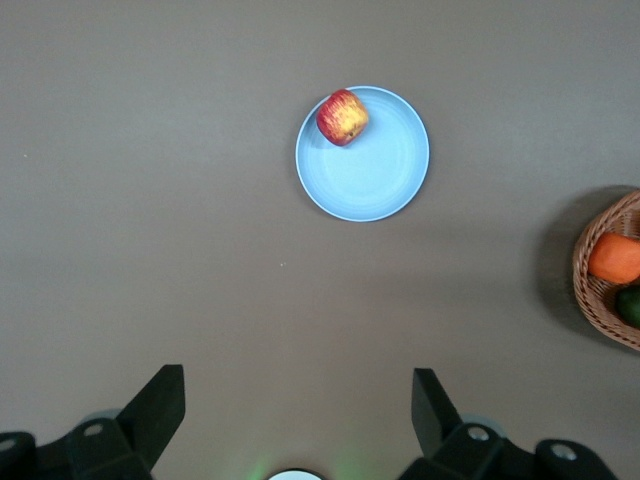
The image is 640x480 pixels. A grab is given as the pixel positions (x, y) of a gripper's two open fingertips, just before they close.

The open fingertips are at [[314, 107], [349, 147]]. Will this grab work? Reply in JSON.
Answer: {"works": true}

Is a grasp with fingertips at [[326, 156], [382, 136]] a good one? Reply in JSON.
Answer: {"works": false, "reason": "slips"}

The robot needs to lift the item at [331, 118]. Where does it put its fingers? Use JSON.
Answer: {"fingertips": [[317, 140], [365, 98]]}

